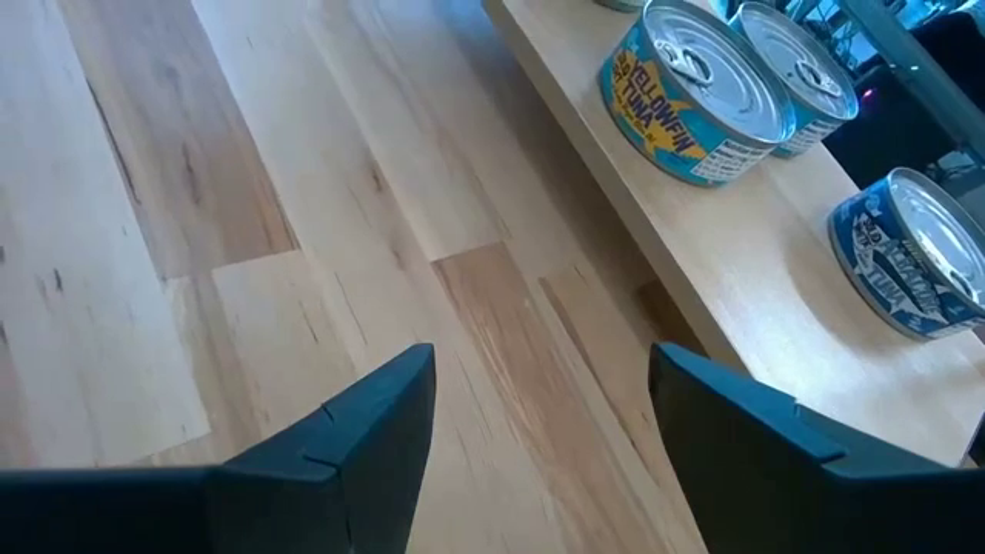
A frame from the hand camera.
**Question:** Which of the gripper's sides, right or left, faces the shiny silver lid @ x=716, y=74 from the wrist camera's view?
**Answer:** right

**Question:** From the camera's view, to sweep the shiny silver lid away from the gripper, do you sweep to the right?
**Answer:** yes

